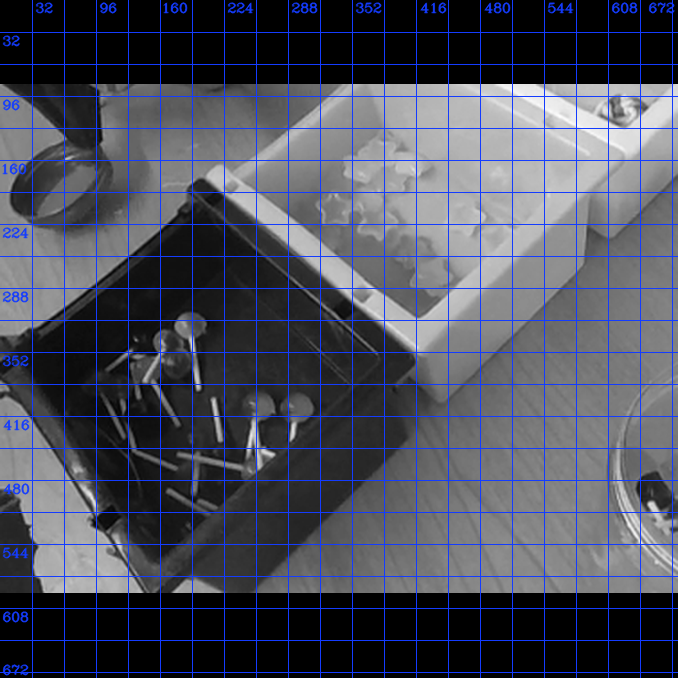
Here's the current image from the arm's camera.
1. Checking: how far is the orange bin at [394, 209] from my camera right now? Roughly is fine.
The orange bin at [394, 209] sits 0.38 meters from the camera.
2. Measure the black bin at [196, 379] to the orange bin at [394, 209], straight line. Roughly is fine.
The distance from the black bin at [196, 379] to the orange bin at [394, 209] is 0.14 meters.
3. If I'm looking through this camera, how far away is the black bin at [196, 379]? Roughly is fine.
Measured from the camera, the black bin at [196, 379] is 0.36 meters away.
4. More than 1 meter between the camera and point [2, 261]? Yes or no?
No
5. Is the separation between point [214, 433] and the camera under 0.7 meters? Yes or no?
Yes
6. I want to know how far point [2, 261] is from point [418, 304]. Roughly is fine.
The vector from point [2, 261] to point [418, 304] has a length of 0.27 meters.
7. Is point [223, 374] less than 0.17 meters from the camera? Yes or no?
No
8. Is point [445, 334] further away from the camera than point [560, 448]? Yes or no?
No
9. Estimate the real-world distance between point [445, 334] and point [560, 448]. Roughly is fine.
The 3D distance between point [445, 334] and point [560, 448] comes to 0.09 meters.
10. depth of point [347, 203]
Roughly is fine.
By my estimate, point [347, 203] is 0.39 meters from the camera.
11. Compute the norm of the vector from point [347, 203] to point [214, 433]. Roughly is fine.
The distance separating point [347, 203] and point [214, 433] is roughly 0.14 meters.
